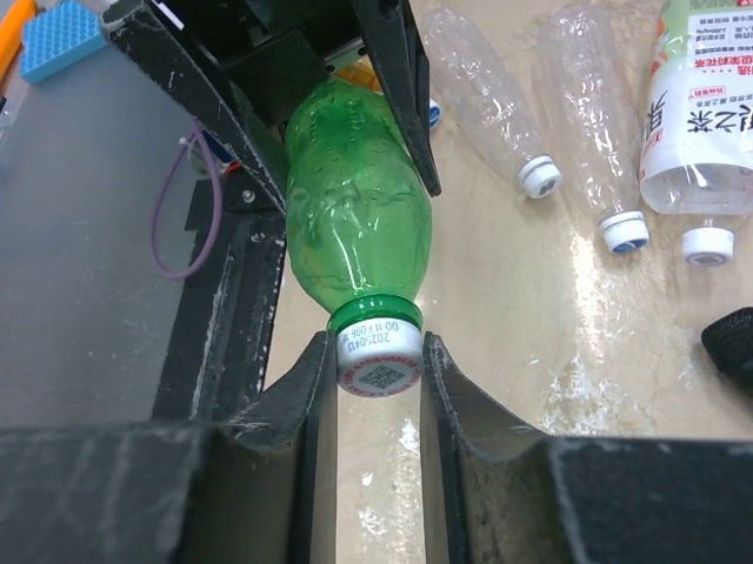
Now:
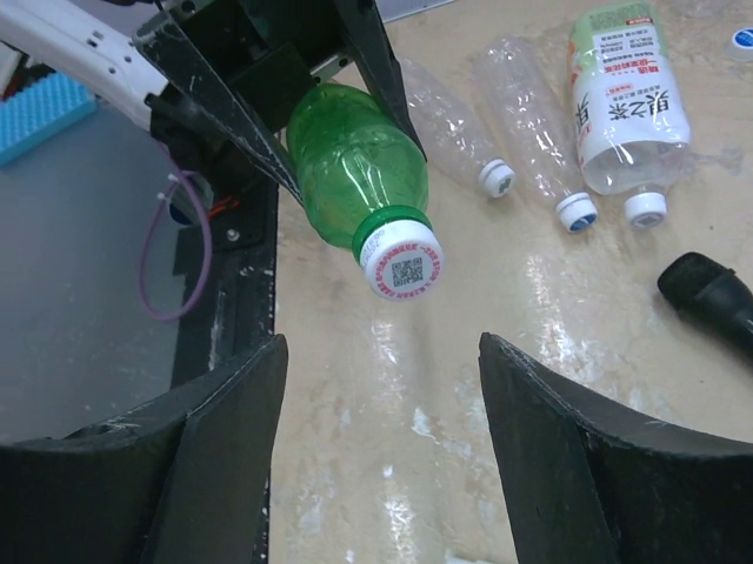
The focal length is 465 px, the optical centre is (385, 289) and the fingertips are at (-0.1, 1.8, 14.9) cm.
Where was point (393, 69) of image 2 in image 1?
[416, 77]
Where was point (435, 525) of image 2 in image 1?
[405, 546]
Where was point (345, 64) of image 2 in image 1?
[365, 53]
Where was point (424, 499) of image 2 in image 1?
[398, 517]
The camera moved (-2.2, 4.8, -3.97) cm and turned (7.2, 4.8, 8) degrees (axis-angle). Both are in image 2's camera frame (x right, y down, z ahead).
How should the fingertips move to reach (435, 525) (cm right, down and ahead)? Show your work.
In image 1: (405, 546)
Lens distortion: small
With the camera's turn undone = (405, 546) rotated by (-7.2, -4.8, -8) degrees = (409, 624)
Disparity in y = 624 - 525 = 99 px
Pixels from centre = 624 - 289 = 335 px
Depth = (focal length * move down - pixels from centre * move ahead) / disparity = (465 * 4.8 - 335 * (-3.97)) / 99 = (2232 - (-1329.95)) / 99 = 3561.95 / 99 = 36.0 cm
Right of the camera: about 3.9 cm
Down from the camera: about 18.5 cm
Offset = (right, down, depth) - fingertips = (3.9, 18.5, 36.0) - (-0.1, 1.8, 14.9) = (4.0, 16.7, 21.1) cm
Would the fingertips close on that exact spot? no
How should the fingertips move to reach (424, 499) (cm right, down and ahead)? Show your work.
In image 1: (398, 517)
Lens distortion: small
With the camera's turn undone = (398, 517) rotated by (-7.2, -4.8, -8) degrees = (397, 592)
Disparity in y = 592 - 499 = 93 px
Pixels from centre = 592 - 289 = 303 px
Depth = (focal length * move down - pixels from centre * move ahead) / disparity = (465 * 4.8 - 303 * (-3.97)) / 93 = (2232 - (-1202.91)) / 93 = 3434.91 / 93 = 36.9 cm
Right of the camera: about 3.1 cm
Down from the camera: about 16.9 cm
Offset = (right, down, depth) - fingertips = (3.1, 16.9, 36.9) - (-0.1, 1.8, 14.9) = (3.2, 15.1, 22.0) cm
Would the fingertips close on that exact spot? no
